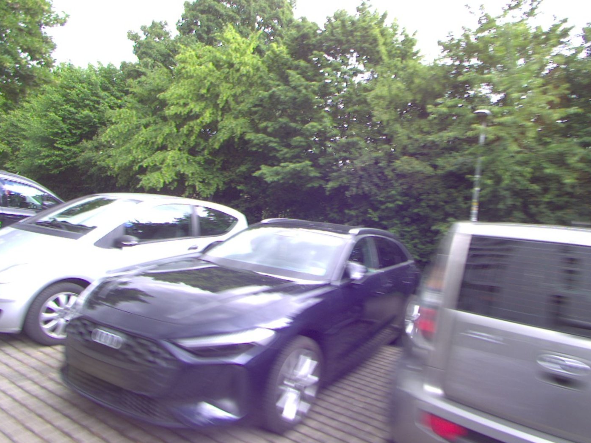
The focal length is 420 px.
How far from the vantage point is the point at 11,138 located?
2260 centimetres

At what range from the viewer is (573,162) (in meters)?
7.48

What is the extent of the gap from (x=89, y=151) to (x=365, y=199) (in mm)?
13675

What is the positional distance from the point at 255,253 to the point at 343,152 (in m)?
7.75

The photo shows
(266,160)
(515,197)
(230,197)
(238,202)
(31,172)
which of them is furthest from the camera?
(31,172)

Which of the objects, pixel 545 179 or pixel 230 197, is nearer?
pixel 545 179

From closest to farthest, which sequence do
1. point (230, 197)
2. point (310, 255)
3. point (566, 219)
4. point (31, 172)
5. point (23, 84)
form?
point (310, 255), point (566, 219), point (23, 84), point (230, 197), point (31, 172)

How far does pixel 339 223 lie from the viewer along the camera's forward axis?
40.7ft

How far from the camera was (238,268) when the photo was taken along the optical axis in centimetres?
390

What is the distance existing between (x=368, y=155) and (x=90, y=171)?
13594 mm

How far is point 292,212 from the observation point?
14.1 m

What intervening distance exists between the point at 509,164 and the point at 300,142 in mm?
5418

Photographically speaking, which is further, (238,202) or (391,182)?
(238,202)

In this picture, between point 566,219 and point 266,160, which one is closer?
point 566,219

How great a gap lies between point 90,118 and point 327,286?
19.6 m

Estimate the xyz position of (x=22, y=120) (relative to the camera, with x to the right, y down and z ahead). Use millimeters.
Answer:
(-14681, -5194, 24146)

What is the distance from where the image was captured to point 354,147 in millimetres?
11387

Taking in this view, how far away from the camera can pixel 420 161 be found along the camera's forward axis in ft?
36.1

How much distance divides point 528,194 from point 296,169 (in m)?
5.65

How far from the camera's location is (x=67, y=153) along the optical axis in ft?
65.6

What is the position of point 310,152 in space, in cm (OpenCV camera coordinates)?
(49, -210, 1332)

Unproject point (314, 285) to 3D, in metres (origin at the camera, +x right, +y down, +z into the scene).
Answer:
(0.17, 0.53, 3.55)

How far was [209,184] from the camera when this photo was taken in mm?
14105
